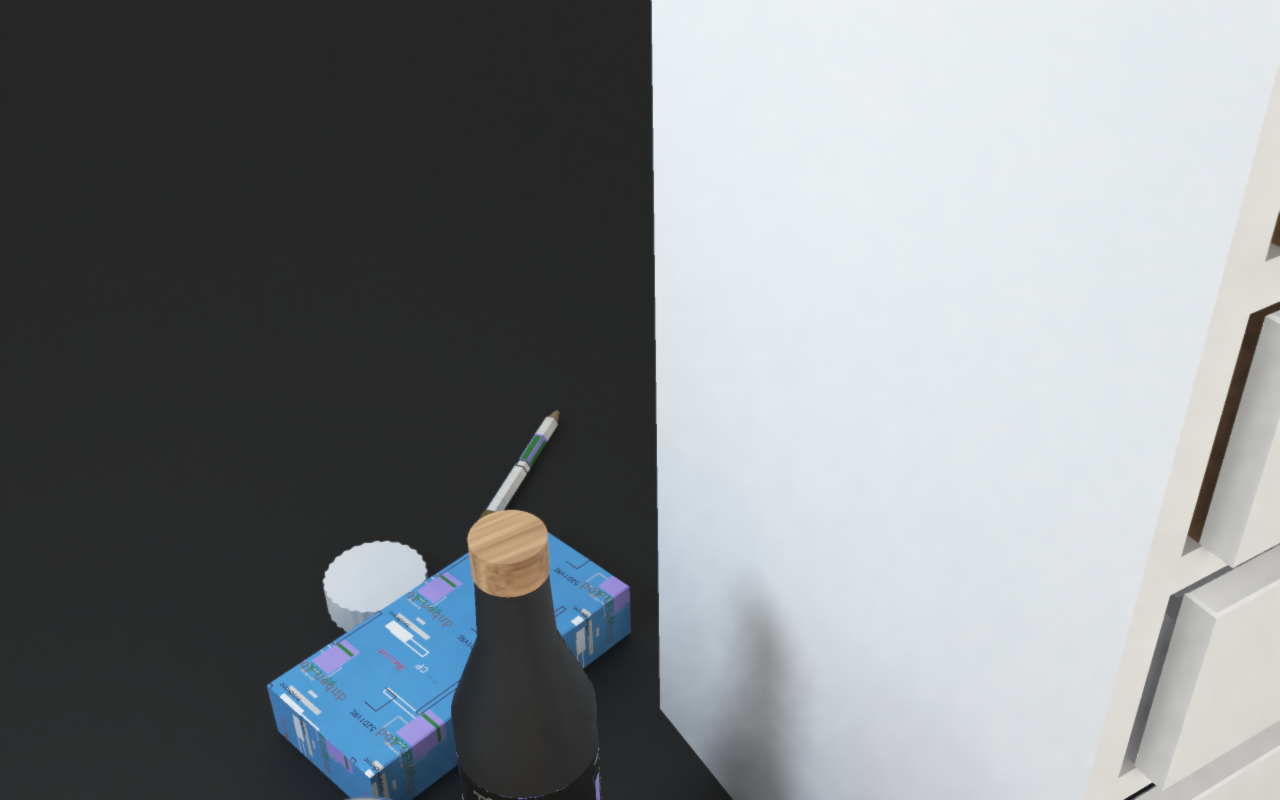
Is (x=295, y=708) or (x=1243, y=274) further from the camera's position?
(x=295, y=708)

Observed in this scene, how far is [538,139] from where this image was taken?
1.312m

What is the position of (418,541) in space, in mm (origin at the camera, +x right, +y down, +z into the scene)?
(-135, 87, 881)

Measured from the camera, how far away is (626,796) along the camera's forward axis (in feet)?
2.382

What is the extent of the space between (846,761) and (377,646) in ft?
0.907

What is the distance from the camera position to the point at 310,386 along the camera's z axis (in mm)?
1012

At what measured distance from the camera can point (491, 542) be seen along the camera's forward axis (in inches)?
21.17

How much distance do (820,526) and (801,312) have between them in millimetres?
90

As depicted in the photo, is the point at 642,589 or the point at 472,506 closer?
the point at 642,589

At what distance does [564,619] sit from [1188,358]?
0.467 meters

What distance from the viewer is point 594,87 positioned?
55.11 inches

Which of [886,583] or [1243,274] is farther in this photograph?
[886,583]

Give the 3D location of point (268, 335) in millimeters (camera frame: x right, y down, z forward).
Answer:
(-274, -48, 1064)

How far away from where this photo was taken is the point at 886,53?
0.427m

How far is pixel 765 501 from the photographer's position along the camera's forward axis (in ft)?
1.929

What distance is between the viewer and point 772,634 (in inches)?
24.51

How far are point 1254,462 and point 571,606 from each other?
17.92 inches
